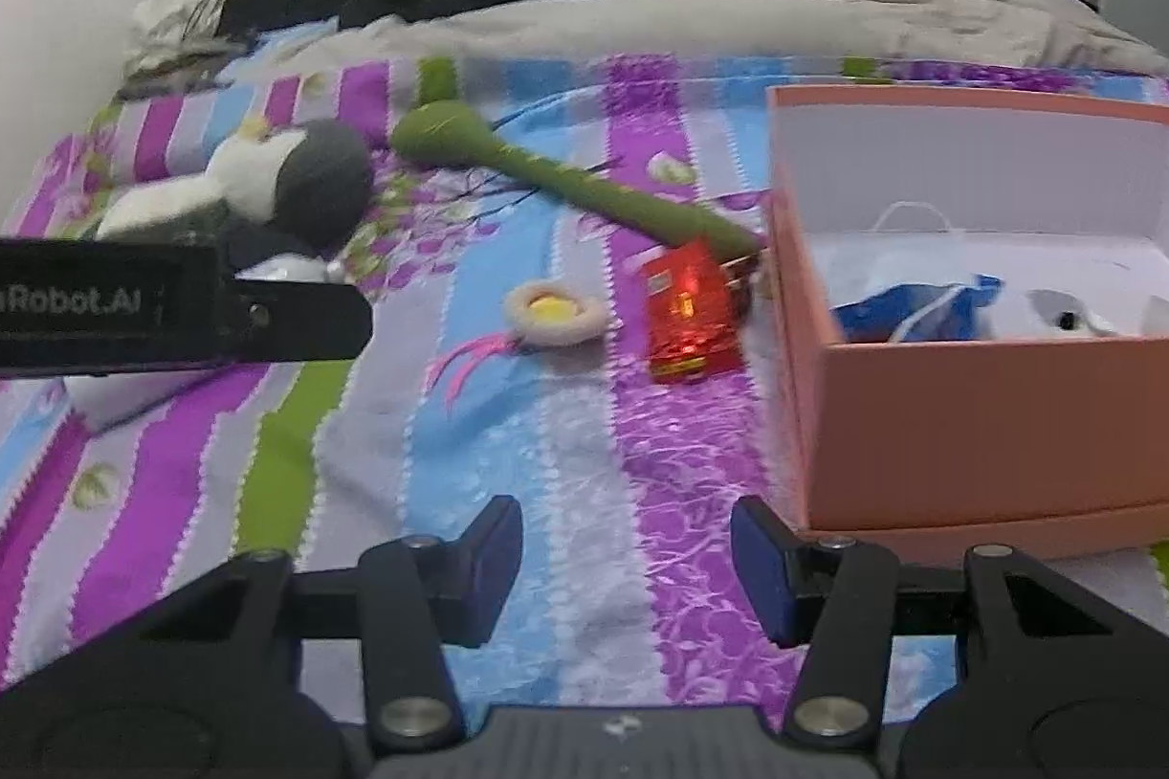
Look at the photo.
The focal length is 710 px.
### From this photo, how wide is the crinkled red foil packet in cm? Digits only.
5.4

